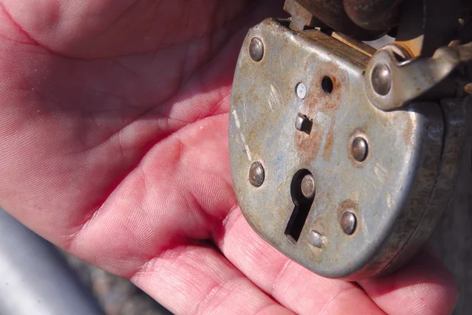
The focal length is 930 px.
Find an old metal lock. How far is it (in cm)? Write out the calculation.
Location: (336, 153)
Endpoints: (246, 38), (416, 250)
Apparent size = sqrt((416 - 246)**2 + (250 - 38)**2) = 272 px
Real size ~ 7.0 cm
Distance = focal length * real size / apparent size = 930 * 7.0 / 272 = 23.9 cm
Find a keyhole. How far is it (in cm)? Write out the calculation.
Location: (300, 202)
Endpoints: (293, 242), (306, 169)
Apparent size = sqrt((306 - 293)**2 + (242 - 169)**2) = 74 px
Real size ~ 2.0 cm
Distance = focal length * real size / apparent size = 930 * 2.0 / 74 = 25.1 cm
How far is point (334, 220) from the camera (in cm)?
24.0
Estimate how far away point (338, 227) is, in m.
0.239
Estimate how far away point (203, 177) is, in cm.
29.5
